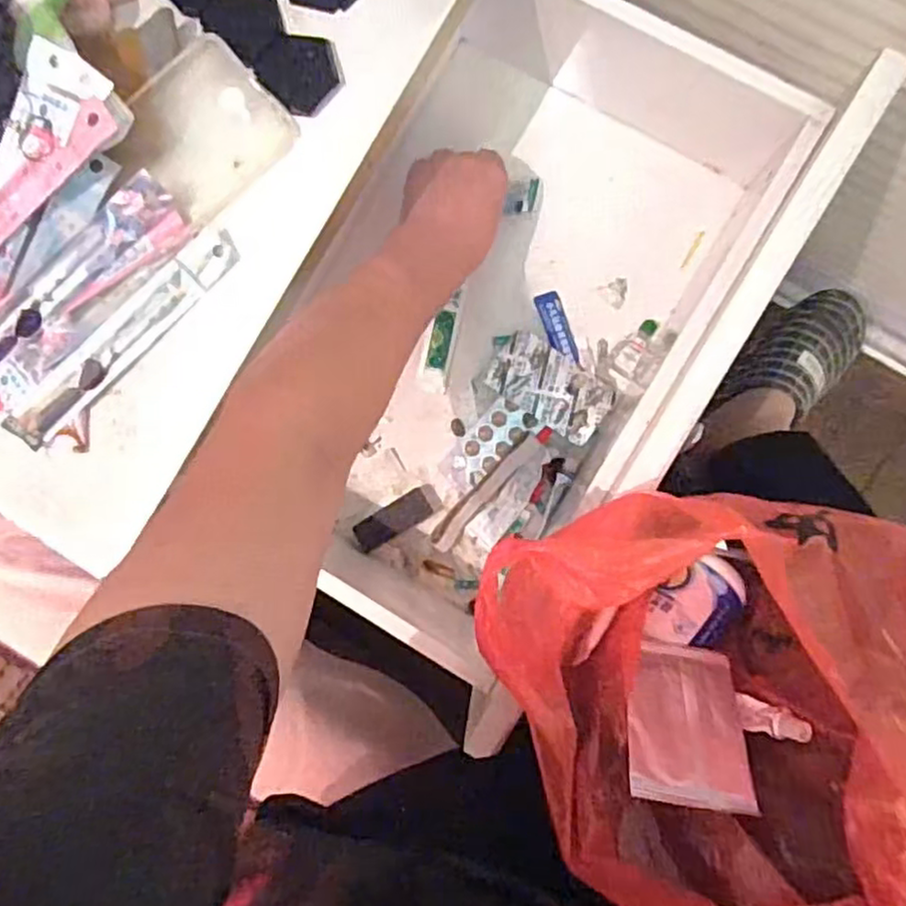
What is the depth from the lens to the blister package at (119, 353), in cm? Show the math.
Edges: (21, 439), (227, 233)
Real size across the line of sight ≈ 18.0 cm
Apparent size = √((227 − 21)² + (439 − 233)²) = 291 px
Focal length ≈ 700 px
Distance from the camera = focal length × real size / apparent size = 700 × 18.0 / 291 = 43.3 cm
